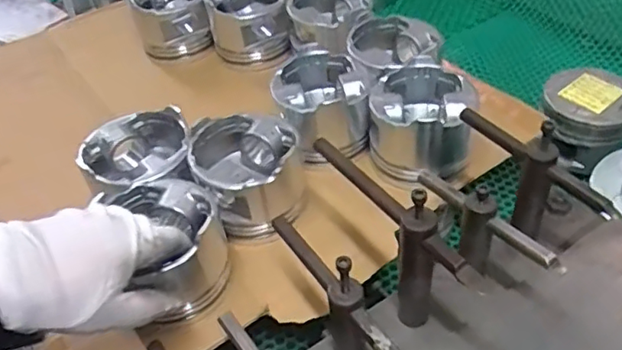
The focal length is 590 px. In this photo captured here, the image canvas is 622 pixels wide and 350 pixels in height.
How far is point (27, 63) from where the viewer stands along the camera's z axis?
0.78 metres

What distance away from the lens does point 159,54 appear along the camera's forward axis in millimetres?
775

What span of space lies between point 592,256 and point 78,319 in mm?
388

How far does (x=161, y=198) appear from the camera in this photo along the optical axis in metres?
0.49

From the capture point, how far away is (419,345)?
430 millimetres

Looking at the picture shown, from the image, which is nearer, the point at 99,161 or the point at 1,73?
the point at 99,161

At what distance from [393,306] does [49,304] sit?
247 millimetres

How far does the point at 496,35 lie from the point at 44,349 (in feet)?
2.70

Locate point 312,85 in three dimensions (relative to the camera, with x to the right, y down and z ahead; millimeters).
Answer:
(1, -100, 653)

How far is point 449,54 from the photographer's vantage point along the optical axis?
3.164 ft

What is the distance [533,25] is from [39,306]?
92.0 centimetres

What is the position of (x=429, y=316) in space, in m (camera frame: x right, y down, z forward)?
(0.090, 0.108, 0.448)

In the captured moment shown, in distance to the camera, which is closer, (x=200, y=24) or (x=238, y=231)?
(x=238, y=231)

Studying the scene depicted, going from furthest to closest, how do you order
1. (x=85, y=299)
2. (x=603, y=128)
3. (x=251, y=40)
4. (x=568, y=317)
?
(x=251, y=40)
(x=603, y=128)
(x=568, y=317)
(x=85, y=299)

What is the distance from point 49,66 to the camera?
777mm

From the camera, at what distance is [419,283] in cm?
41.2

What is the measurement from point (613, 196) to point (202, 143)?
1.324ft

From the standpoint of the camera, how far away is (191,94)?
81.1cm

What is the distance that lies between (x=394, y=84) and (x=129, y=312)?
1.143 ft

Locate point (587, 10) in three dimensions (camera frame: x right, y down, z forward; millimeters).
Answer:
(446, -266, 946)

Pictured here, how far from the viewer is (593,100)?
680 millimetres

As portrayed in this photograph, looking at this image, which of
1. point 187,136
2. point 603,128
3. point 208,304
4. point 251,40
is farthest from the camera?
point 251,40
